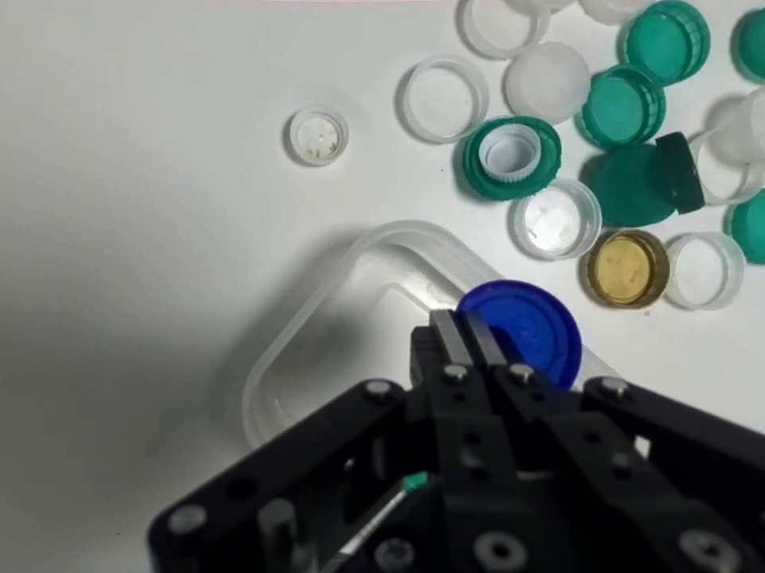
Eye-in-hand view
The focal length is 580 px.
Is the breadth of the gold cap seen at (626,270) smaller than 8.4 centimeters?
yes
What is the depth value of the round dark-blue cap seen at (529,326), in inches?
Estimated at 6.8 inches.
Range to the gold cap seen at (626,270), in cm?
Its depth is about 28.9 centimeters.
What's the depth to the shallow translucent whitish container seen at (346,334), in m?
The shallow translucent whitish container seen at (346,334) sits about 0.274 meters away.
